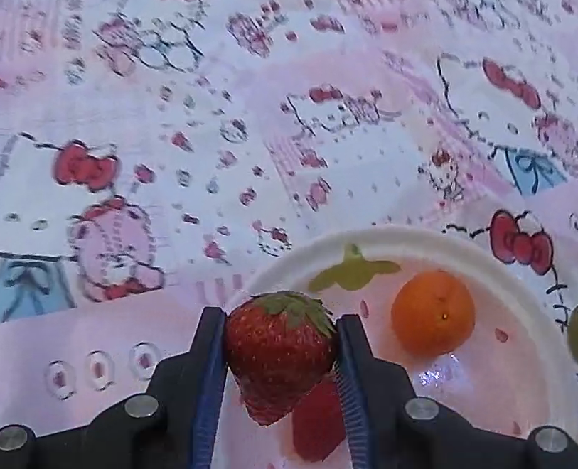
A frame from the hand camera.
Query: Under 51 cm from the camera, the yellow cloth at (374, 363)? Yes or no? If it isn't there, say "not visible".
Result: not visible
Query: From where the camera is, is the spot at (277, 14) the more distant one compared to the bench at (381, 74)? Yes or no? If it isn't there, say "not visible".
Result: not visible
